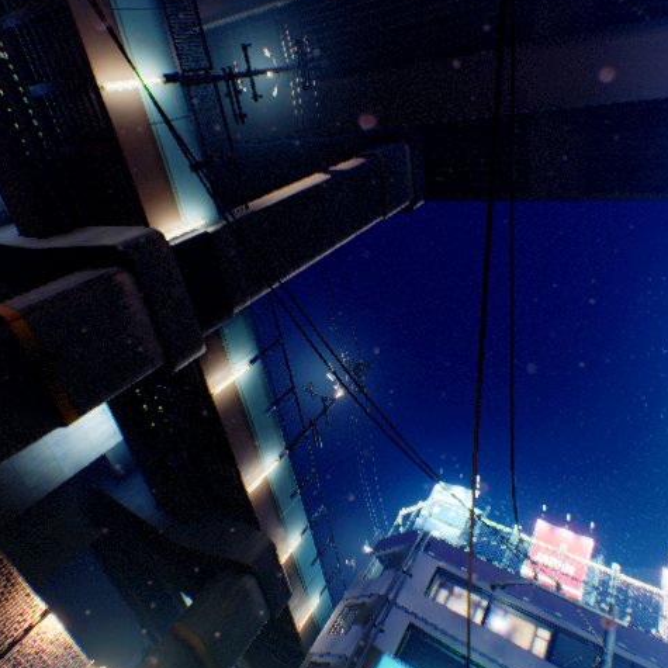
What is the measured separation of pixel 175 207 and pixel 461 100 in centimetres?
1447

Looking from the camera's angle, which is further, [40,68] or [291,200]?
[291,200]

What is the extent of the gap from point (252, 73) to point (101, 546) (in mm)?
39013

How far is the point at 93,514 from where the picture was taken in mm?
25048

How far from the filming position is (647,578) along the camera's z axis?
66641 millimetres

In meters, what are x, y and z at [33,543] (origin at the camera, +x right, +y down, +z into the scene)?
(-15.13, 10.47, 23.08)

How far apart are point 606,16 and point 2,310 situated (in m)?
23.1

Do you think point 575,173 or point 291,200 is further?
point 575,173

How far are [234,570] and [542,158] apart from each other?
75.6ft

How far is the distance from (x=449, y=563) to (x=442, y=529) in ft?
10.6

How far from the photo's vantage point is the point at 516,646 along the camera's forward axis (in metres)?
19.2

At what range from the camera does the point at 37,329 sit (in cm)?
1063

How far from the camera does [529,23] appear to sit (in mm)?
18830

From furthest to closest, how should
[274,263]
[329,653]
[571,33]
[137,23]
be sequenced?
[329,653]
[571,33]
[274,263]
[137,23]

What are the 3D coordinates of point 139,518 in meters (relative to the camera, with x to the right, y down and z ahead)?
(-9.31, 8.77, 21.95)

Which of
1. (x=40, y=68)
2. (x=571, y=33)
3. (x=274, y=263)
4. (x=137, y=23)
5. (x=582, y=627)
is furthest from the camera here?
(x=582, y=627)

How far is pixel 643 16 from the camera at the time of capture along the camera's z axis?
16.8m

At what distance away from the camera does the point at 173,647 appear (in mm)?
17072

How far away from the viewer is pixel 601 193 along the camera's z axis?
2065cm

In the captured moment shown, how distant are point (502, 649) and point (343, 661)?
6.67 metres

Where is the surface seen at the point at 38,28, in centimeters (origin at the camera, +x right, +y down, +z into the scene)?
(-811, -839, 1202)

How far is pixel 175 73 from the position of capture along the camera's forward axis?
12920 mm

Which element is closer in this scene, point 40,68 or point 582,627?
point 40,68
